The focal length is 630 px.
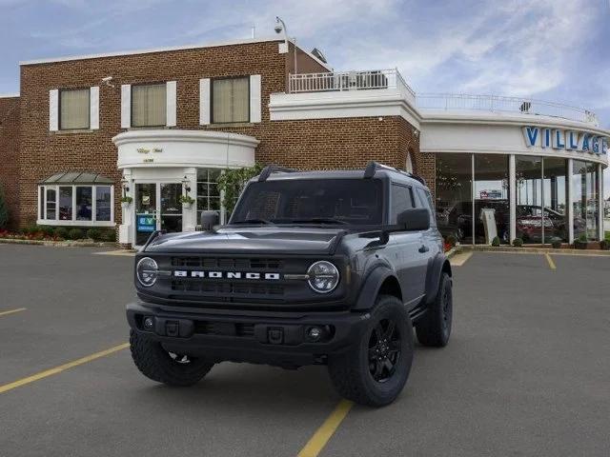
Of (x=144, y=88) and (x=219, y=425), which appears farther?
(x=144, y=88)

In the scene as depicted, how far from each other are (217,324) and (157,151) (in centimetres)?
1712

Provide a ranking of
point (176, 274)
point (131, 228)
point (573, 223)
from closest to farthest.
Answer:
point (176, 274) → point (131, 228) → point (573, 223)

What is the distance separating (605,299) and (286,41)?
1519 centimetres

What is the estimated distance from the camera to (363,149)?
69.2 ft

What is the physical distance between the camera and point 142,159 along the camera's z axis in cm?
2091

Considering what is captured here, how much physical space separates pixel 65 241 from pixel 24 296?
13000 mm

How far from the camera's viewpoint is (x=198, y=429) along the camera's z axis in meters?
4.31

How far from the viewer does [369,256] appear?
4.71 metres

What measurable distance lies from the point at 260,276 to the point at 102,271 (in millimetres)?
11304

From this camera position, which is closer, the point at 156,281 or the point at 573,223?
the point at 156,281

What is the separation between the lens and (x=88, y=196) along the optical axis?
24.7 metres

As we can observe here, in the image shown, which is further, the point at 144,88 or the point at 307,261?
the point at 144,88

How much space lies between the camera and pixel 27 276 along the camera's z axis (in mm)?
13766

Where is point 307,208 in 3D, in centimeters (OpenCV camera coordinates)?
(2, -18, 582)

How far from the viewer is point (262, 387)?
5.35m

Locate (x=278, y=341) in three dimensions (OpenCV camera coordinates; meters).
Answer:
(-0.18, 0.76, 4.23)

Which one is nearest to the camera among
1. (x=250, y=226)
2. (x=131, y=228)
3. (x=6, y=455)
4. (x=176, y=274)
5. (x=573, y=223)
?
(x=6, y=455)

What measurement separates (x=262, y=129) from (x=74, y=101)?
8.54 metres

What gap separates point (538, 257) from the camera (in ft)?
65.0

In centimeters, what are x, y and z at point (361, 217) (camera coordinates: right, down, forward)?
(51, -10, 562)

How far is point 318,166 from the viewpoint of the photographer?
71.2 feet

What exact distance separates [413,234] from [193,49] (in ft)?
64.2
